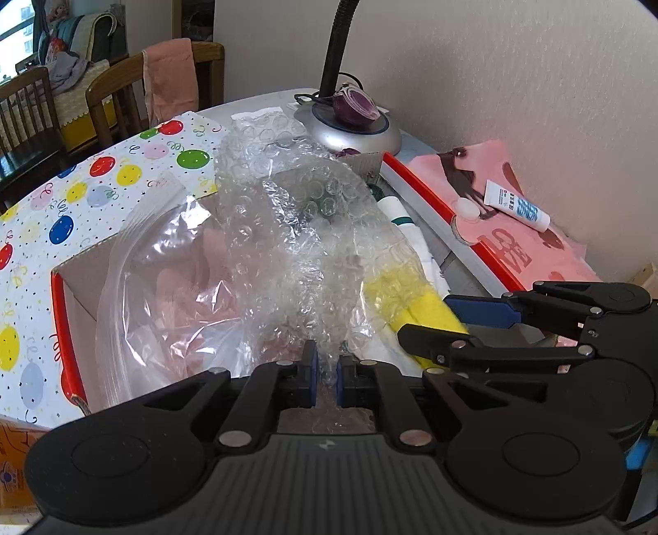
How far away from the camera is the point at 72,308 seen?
0.14 meters

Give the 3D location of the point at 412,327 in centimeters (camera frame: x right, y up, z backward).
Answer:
(4.8, -3.0, -16.6)

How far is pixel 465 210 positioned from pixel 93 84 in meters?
0.88

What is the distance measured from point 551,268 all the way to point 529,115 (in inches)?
10.07

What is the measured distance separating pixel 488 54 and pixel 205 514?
0.59 m

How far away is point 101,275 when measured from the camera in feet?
0.55

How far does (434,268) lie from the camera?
8.32 inches

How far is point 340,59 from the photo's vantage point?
15.23 inches

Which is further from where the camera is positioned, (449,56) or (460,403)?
(449,56)

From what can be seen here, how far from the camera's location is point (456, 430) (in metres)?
0.06

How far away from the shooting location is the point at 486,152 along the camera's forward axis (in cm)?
42.4

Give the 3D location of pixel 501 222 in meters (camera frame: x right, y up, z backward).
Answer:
(0.256, 0.076, -0.394)

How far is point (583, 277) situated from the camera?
0.35m

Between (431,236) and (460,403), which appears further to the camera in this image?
(431,236)

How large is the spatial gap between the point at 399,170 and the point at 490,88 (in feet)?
1.13

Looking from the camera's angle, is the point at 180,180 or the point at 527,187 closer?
the point at 180,180

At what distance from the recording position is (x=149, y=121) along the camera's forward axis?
0.74 metres

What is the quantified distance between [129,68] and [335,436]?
955mm

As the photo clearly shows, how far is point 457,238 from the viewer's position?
0.22 metres

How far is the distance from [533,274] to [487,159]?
20.7 cm

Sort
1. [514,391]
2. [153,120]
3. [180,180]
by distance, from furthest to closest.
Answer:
[153,120] → [180,180] → [514,391]

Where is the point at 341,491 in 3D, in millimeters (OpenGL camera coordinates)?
(3, -39, -45)

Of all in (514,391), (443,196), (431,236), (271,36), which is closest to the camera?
(514,391)
